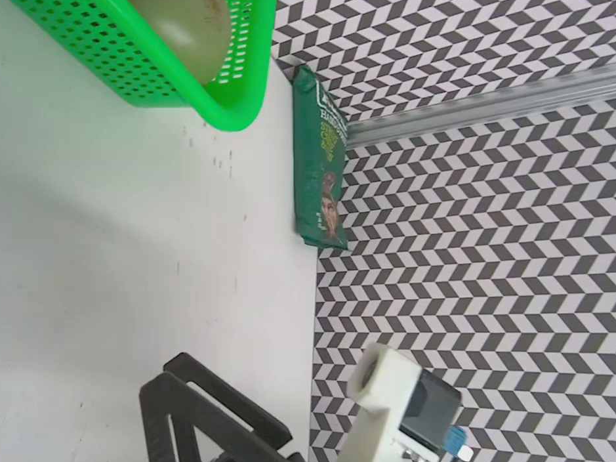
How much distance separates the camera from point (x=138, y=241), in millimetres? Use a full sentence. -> In this image, the depth of point (x=138, y=241) is roughly 364 millimetres.
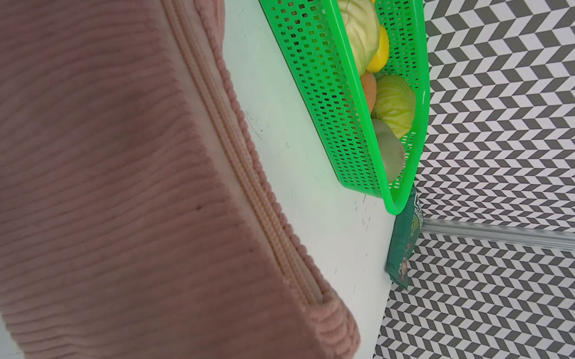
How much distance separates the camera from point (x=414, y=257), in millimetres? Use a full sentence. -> In this image, the depth of point (x=414, y=257) is roughly 860 millimetres.
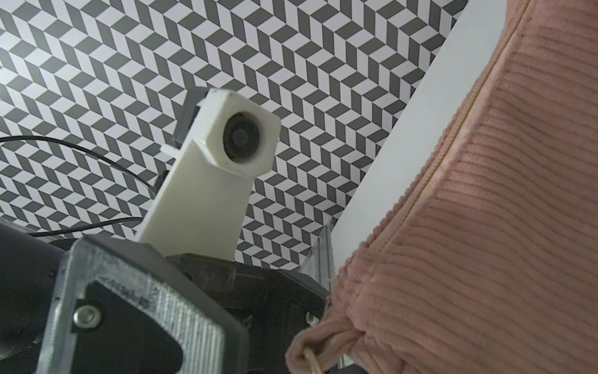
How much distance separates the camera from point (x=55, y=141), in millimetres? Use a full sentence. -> In this image, the depth of point (x=55, y=141) is roughly 590 millimetres.
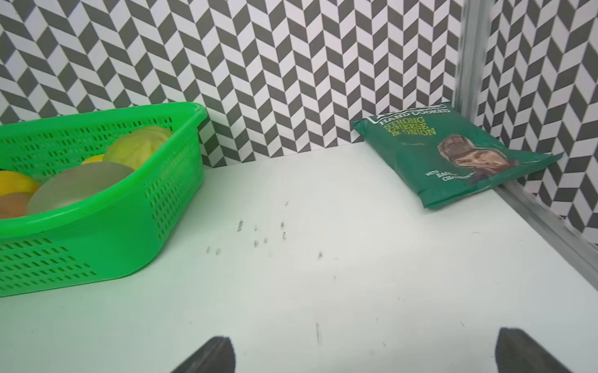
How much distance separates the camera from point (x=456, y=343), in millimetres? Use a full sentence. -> In this image, the depth of point (x=456, y=343) is roughly 177 millimetres.
